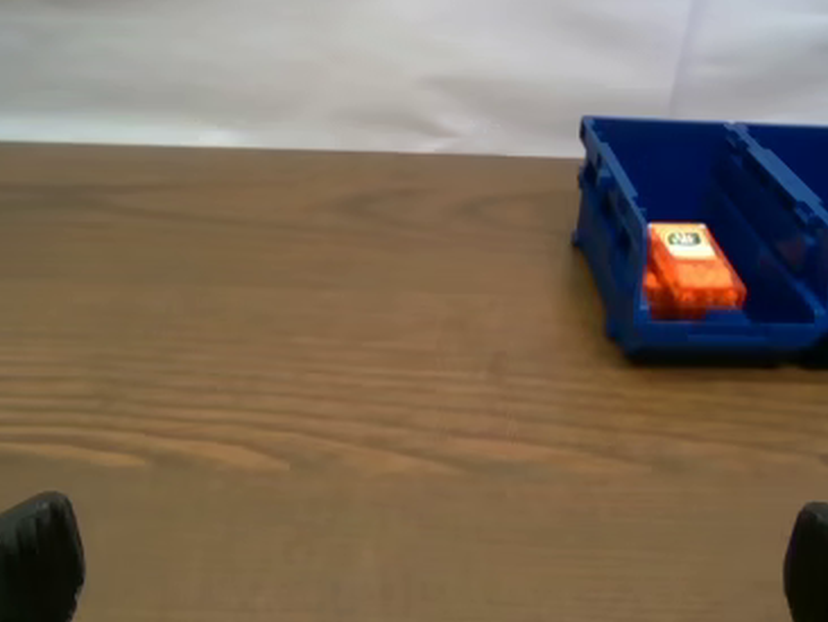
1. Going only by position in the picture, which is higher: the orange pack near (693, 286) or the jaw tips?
The orange pack near (693, 286) is higher in the picture.
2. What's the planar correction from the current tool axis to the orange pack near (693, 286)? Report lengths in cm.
It's 12.4 cm right and 9.9 cm down.
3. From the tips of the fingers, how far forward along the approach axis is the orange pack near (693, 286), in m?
Close to 0.272 m.
